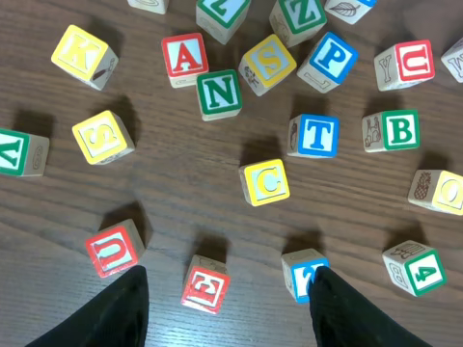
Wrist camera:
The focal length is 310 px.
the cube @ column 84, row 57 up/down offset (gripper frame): 50 millimetres up
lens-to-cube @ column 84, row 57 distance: 218 millimetres
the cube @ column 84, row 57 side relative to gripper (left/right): left
